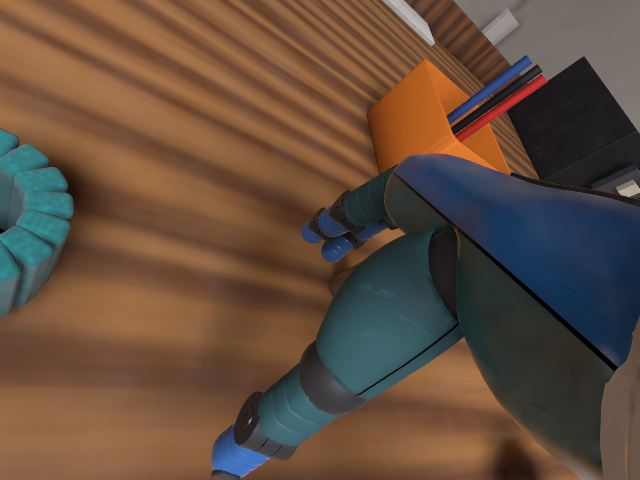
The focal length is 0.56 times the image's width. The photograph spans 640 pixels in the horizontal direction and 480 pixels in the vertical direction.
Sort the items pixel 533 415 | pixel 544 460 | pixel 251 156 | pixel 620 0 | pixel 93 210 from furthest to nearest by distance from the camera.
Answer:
pixel 620 0, pixel 544 460, pixel 251 156, pixel 93 210, pixel 533 415

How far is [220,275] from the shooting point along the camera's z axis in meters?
0.234

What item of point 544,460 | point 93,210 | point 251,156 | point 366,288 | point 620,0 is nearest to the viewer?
point 366,288

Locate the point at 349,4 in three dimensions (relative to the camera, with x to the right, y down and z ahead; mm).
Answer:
(50, -402, 628)

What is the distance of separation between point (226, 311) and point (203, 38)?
0.252m

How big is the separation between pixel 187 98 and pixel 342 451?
0.902ft

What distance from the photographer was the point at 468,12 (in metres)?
1.914

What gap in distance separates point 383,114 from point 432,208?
14.89 inches

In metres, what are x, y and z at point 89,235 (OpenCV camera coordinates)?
(-0.122, -0.002, 0.194)

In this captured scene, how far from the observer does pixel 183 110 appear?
276 mm

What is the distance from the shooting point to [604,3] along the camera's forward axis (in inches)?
61.69

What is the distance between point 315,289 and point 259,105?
7.07 inches

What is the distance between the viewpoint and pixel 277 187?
30.5 centimetres

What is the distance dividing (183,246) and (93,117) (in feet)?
0.317

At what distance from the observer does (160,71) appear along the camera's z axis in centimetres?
27.8

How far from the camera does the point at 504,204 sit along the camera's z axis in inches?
2.96

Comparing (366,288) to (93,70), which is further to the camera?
(93,70)

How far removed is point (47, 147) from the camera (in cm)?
20.0

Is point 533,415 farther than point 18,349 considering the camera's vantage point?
No

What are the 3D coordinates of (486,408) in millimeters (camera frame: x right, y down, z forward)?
(162, 164, 357)

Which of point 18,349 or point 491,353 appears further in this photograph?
point 18,349

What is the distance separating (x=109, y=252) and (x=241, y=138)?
14.8cm

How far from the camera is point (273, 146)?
0.326 meters
